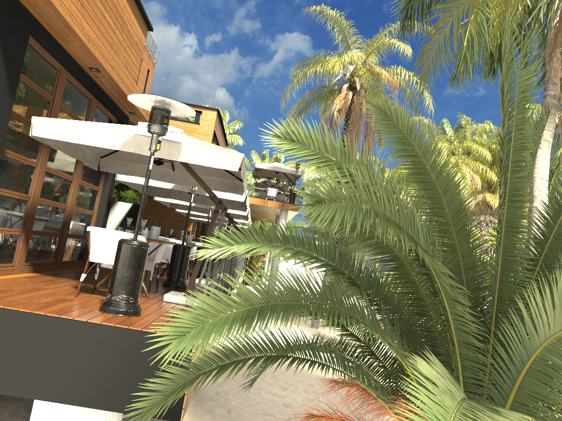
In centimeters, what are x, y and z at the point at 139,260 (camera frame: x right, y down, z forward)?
(-138, 58, 475)

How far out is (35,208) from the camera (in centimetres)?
655

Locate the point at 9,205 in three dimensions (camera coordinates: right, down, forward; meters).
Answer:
(-3.30, 0.06, 5.90)

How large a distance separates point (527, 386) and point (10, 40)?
18.3ft

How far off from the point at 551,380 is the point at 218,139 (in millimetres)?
23683

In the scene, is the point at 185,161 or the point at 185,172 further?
the point at 185,172

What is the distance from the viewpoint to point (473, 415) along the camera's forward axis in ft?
7.59

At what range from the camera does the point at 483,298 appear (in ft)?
13.1

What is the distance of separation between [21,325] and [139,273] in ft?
3.57

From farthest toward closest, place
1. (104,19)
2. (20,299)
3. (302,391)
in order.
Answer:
(302,391)
(104,19)
(20,299)

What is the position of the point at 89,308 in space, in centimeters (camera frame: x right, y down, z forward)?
(-187, 105, 475)

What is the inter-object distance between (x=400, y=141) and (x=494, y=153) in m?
25.0

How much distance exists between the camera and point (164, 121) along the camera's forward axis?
5.11 meters

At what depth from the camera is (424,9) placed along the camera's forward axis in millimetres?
13600

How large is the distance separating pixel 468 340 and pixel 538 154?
8513mm

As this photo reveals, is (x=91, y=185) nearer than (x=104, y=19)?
No

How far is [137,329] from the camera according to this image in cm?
417

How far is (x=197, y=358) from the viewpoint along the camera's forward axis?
3652mm

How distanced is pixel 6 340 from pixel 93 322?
730mm

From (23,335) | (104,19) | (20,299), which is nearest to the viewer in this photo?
(23,335)

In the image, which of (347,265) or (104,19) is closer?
(347,265)

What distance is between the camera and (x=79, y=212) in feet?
27.0

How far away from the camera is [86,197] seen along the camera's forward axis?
27.7 feet
